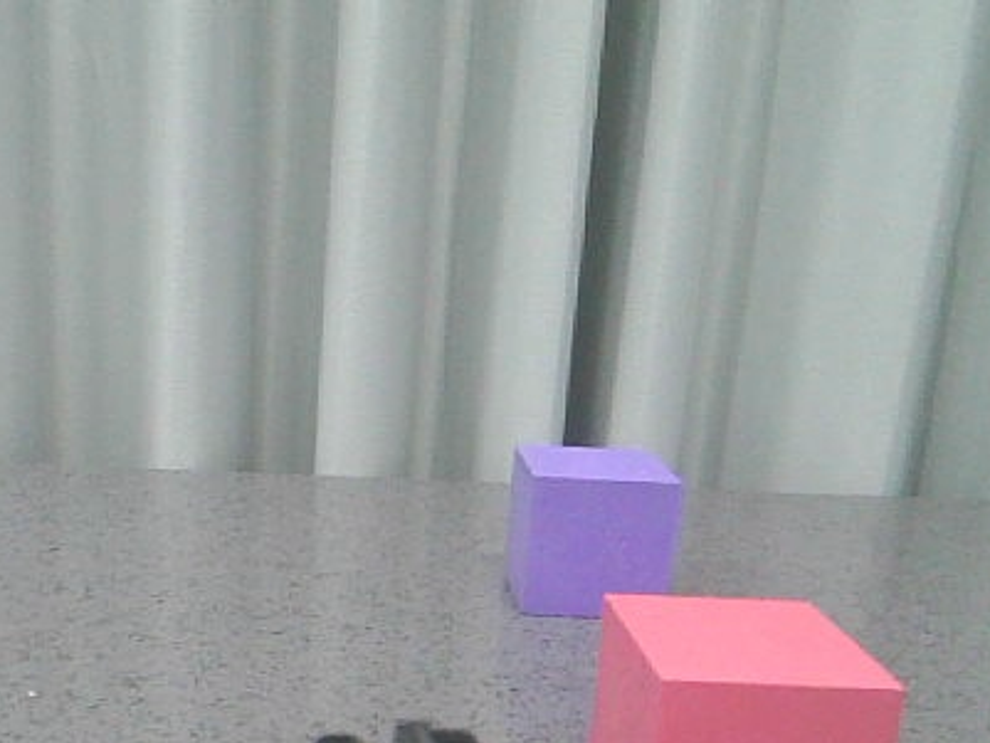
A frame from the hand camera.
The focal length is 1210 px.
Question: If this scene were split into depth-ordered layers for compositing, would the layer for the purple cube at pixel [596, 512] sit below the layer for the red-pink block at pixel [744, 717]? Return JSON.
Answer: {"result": "yes"}

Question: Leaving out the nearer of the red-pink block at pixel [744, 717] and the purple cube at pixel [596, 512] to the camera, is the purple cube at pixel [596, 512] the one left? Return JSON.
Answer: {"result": "yes"}

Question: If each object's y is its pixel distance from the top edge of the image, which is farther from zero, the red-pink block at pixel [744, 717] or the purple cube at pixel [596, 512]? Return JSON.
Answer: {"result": "the red-pink block"}

